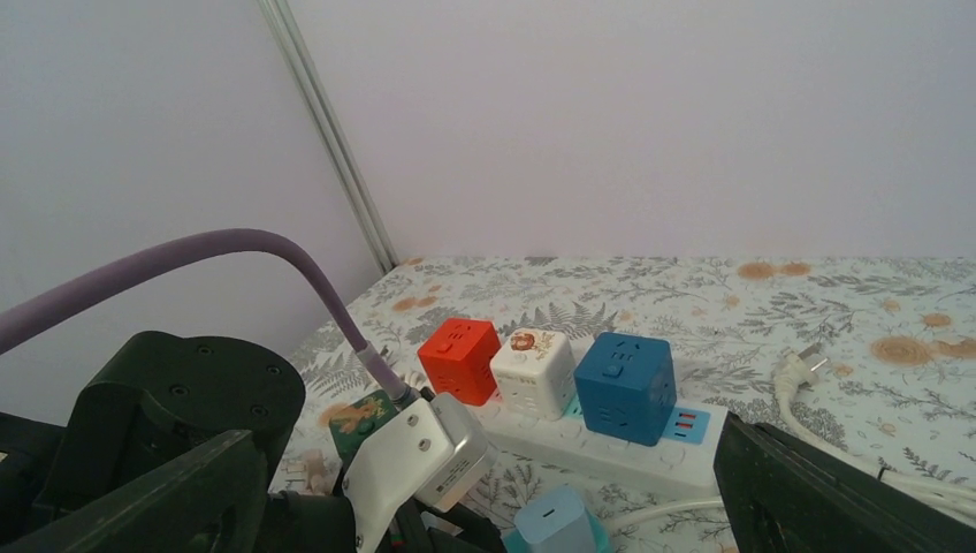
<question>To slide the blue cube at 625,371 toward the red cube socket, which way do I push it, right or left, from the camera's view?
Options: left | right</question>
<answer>left</answer>
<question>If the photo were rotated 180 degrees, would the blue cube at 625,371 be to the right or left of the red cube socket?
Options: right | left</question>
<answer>left</answer>
